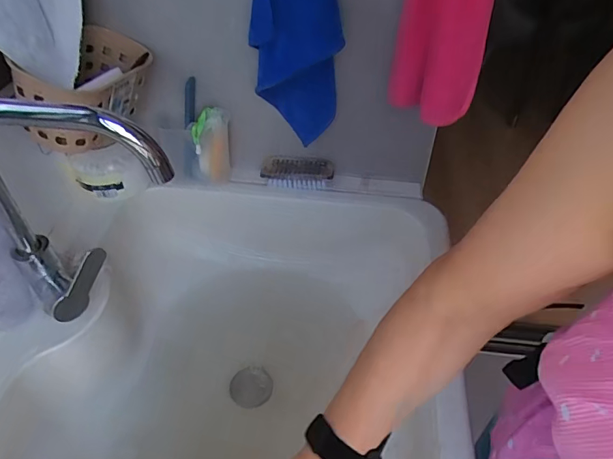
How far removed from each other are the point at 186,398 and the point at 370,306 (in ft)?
1.194

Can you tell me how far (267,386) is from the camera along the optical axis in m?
0.731

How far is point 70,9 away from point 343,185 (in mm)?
479

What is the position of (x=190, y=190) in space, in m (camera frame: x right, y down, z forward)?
(-0.200, -0.068, 0.791)

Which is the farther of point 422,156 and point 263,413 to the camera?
point 422,156

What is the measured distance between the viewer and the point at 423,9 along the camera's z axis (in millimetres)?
628

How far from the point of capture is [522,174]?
26.9cm

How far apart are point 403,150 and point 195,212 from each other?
396 mm

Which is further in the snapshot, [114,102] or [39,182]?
[39,182]

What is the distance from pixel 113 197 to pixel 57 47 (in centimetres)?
25.6

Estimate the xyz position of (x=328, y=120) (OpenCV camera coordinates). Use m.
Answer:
(0.036, -0.181, 0.764)

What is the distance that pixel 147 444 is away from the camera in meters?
0.662

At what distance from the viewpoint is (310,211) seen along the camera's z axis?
79.7 centimetres

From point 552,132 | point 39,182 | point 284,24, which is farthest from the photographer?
point 39,182

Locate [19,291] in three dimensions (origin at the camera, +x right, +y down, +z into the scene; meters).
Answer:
(-0.371, 0.081, 0.592)

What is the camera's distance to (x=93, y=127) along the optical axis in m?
0.400

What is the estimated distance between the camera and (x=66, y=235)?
77.1 centimetres

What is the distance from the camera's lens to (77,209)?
2.505 ft

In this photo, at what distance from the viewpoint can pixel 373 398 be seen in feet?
1.166

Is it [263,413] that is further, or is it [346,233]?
[346,233]

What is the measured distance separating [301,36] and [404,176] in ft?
1.061

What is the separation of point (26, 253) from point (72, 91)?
207 millimetres

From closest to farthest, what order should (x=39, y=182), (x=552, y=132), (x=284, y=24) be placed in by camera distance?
1. (x=552, y=132)
2. (x=284, y=24)
3. (x=39, y=182)
